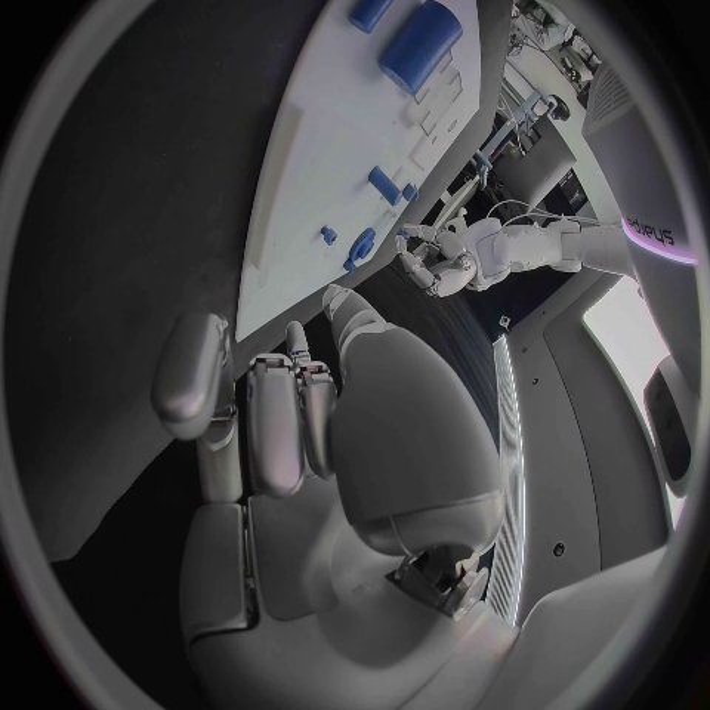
(1) depth from camera for pixel (306, 170)
Solution: 4 inches
(2) Estimate the camera's range to pixel (243, 227).
Solution: 5 inches
(3) Which has the larger distance to the camera, pixel (281, 298) or pixel (259, 303)?
Solution: Pixel (281, 298)
(4) Pixel (204, 280) — depth?
Solution: 5 inches
(5) Give me the range from the camera to pixel (246, 332).
Solution: 9 inches
(6) For this image, determine the depth of pixel (475, 323).
Solution: 99 inches
